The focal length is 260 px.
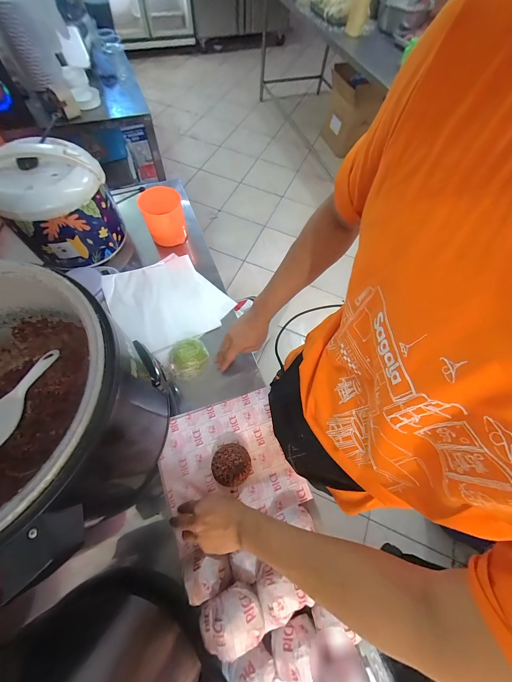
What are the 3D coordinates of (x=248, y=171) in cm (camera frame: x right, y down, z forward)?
(-6.9, -149.9, 227.1)

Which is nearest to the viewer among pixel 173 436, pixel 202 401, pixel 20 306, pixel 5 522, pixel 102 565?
pixel 5 522

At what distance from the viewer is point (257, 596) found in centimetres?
40.1

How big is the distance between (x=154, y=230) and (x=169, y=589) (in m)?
0.827

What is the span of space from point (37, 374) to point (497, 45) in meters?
0.710

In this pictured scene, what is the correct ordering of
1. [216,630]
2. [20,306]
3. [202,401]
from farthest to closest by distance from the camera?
1. [202,401]
2. [20,306]
3. [216,630]

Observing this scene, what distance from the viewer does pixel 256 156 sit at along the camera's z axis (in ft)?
7.662

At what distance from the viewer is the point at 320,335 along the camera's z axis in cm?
43.3

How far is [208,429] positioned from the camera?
0.579 metres

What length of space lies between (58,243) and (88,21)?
5.815ft

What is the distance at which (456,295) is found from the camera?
7.41 inches

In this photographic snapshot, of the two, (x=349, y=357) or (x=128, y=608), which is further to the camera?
(x=128, y=608)

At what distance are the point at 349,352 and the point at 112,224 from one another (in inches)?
28.11

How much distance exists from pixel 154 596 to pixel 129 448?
25.4 centimetres

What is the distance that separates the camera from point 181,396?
602 mm

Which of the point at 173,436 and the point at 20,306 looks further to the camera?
the point at 173,436

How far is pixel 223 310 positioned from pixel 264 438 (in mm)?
355

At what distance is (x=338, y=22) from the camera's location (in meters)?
1.655

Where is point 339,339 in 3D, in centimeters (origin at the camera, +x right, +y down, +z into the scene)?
(11.3, -0.3, 35.0)

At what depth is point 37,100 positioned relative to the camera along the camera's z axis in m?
1.171

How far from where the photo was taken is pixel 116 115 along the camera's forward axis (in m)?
1.166

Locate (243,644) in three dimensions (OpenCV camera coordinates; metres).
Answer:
(-0.017, 0.429, 0.364)

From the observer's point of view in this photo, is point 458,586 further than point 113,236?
No
